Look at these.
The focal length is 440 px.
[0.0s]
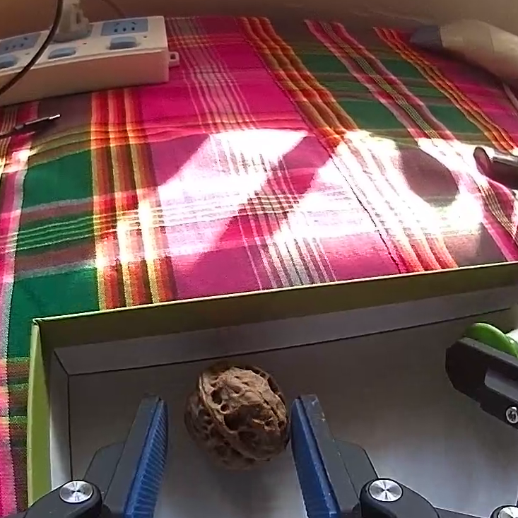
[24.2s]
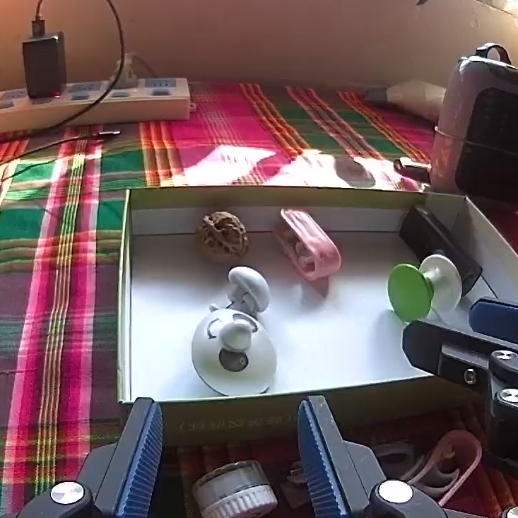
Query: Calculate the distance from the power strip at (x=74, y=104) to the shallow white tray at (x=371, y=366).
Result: 35.8 centimetres.
